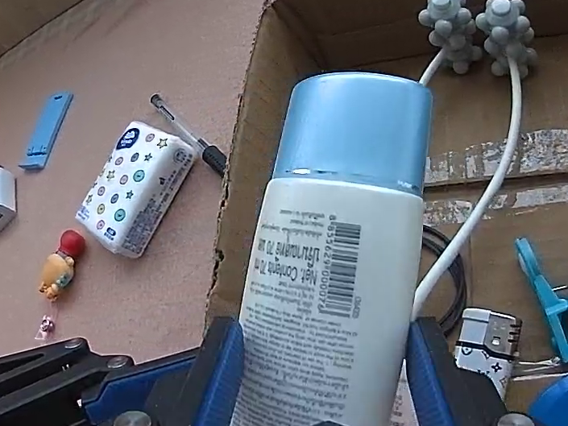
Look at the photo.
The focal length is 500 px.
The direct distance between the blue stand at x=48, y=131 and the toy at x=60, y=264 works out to 16 cm.
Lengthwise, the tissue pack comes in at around 8 cm.
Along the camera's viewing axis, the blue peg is 17 cm out.
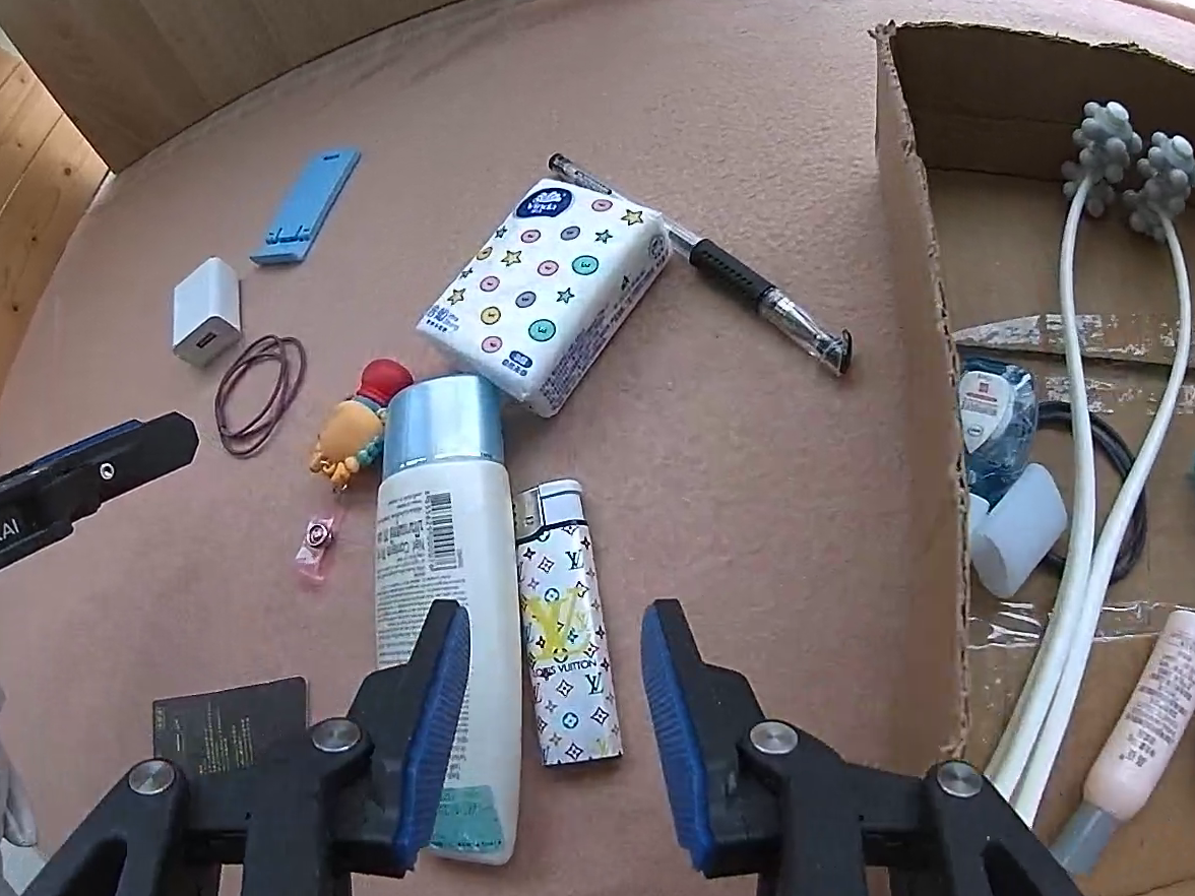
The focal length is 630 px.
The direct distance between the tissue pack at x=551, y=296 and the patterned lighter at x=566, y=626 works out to 10 cm.
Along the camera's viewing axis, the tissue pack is 19 cm out.
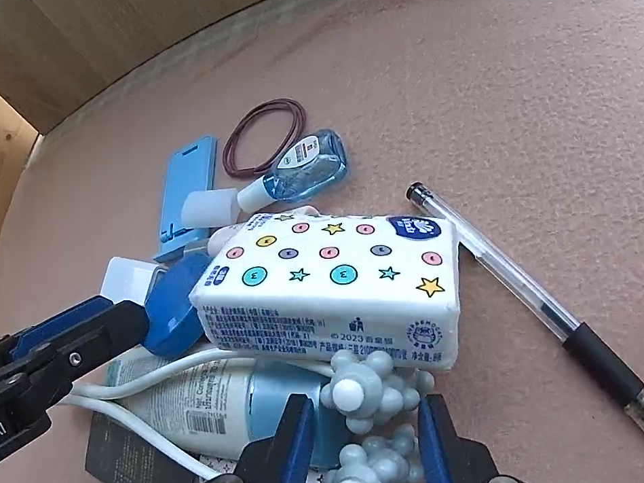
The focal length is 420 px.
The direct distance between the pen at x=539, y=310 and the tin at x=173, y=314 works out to 14 cm.
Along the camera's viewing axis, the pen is 13 cm out.
